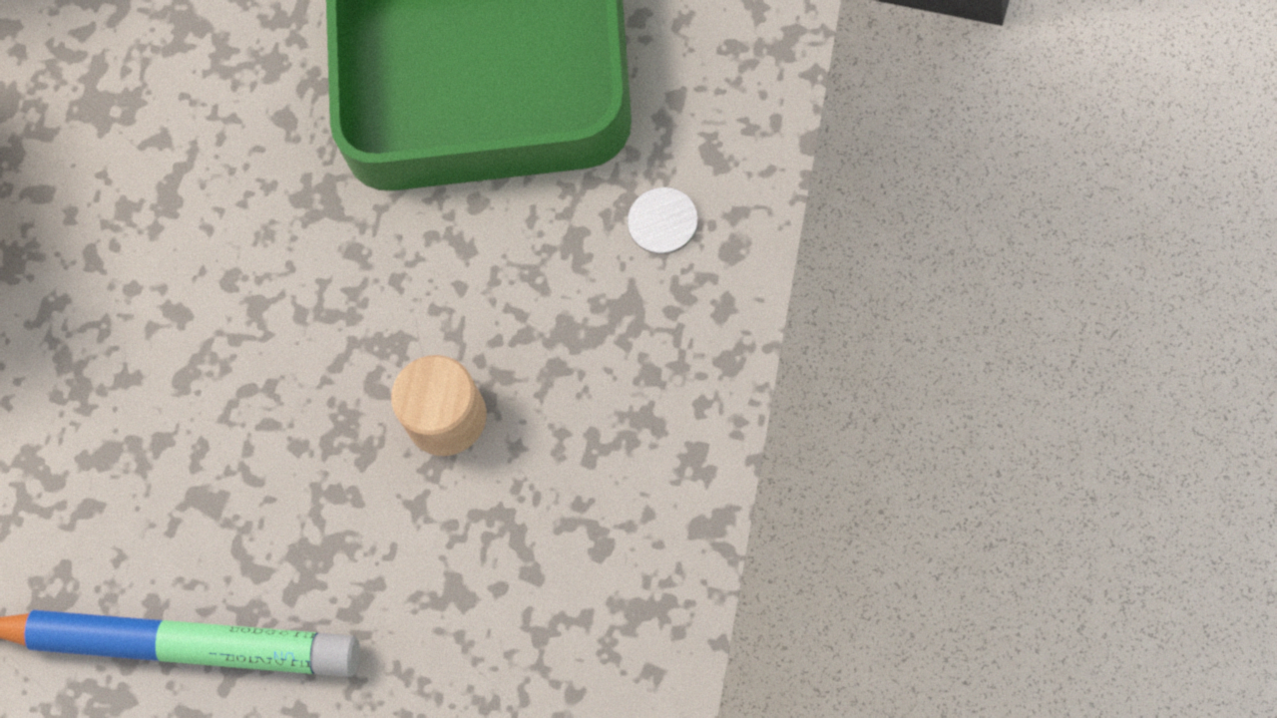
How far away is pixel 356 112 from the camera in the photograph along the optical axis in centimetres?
100.1

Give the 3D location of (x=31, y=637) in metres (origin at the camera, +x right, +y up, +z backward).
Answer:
(-0.201, -0.092, -0.939)

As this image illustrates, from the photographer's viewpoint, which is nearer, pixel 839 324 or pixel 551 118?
pixel 551 118

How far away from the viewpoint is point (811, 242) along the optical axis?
1788 millimetres

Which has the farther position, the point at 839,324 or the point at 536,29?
the point at 839,324

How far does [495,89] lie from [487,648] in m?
0.201

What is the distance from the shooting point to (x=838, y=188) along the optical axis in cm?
179.8

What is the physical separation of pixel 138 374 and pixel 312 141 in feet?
0.338

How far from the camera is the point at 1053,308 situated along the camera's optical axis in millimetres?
1753

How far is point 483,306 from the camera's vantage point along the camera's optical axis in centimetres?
97.3

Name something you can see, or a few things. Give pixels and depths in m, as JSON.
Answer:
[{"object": "marker", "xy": [184, 642], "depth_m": 0.931}, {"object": "coin", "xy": [662, 220], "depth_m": 0.973}]

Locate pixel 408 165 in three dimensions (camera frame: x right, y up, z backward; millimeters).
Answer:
(-79, 66, -973)

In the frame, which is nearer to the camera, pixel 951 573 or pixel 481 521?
pixel 481 521

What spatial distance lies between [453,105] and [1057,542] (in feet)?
2.614

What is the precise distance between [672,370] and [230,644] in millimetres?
173

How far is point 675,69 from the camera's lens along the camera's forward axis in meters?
0.995

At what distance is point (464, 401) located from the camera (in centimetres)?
93.5

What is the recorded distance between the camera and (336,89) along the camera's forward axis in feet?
3.220
